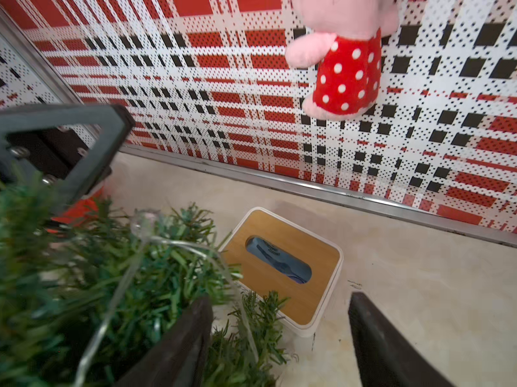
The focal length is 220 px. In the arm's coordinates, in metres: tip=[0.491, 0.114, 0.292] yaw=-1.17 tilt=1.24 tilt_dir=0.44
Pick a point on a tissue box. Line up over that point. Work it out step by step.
Tissue box: pixel (280, 264)
Going straight down, the gripper lands at: (302, 384)
Gap right in the picture ~ -0.021 m
Gap up in the picture ~ 0.126 m
Picture right, in the arm's axes = (cos(yaw), sin(yaw)) = (cos(-1.17), sin(-1.17)) = (0.390, -0.921)
Picture up, in the arm's axes = (-sin(yaw), cos(yaw)) = (0.921, 0.390)
Move = gap right * picture right + gap up * picture up = -0.021 * (0.390, -0.921) + 0.126 * (0.921, 0.390) = (0.108, 0.068) m
New position = tip + move = (0.491, 0.114) + (0.108, 0.068) = (0.599, 0.182) m
Distance to move = sqrt(0.108**2 + 0.068**2) = 0.128 m
Lined up before the move (within 0.02 m)? 0.128 >= 0.02, so no
